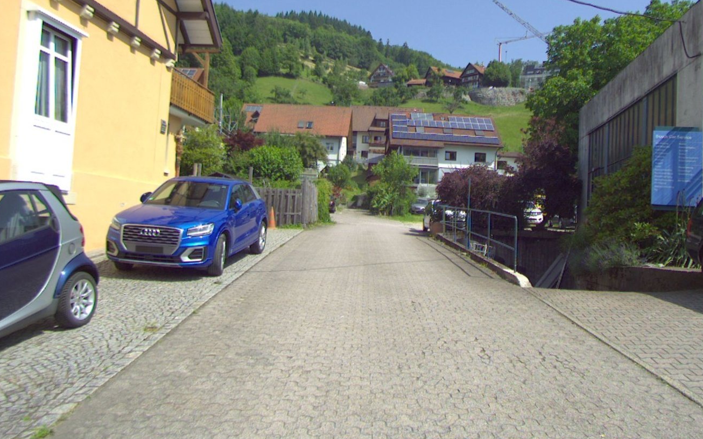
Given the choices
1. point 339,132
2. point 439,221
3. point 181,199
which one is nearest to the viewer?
point 181,199

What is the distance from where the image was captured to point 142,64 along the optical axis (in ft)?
38.0

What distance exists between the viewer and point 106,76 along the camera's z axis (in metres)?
10.4

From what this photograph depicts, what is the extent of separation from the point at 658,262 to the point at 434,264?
13.1 ft

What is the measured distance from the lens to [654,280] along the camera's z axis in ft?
30.3

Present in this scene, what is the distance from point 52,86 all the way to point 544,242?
16723 millimetres

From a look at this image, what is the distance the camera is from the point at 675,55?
38.4ft

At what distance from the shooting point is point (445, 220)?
2083 cm

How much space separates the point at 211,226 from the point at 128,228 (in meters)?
1.19

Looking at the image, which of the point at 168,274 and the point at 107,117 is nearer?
the point at 168,274

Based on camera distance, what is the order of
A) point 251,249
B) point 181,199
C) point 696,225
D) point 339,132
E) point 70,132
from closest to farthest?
1. point 696,225
2. point 70,132
3. point 181,199
4. point 251,249
5. point 339,132

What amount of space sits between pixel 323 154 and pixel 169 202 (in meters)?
57.6

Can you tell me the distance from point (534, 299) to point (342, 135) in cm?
5777

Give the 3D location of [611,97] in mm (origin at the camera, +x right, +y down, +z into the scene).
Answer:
(8074, -3640, 16298)

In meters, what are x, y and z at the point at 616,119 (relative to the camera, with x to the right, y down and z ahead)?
(8.18, -2.97, 16.20)

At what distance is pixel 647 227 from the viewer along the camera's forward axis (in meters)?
10.3

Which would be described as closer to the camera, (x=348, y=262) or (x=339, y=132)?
(x=348, y=262)

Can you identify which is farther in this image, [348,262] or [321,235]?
[321,235]

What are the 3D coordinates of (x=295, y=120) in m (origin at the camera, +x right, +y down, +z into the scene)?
(-8.02, -13.80, 77.10)

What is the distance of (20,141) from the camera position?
8.34m

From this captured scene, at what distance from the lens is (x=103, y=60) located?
10.3m

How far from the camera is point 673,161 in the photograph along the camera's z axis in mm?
10209

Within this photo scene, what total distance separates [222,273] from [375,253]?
4413 millimetres
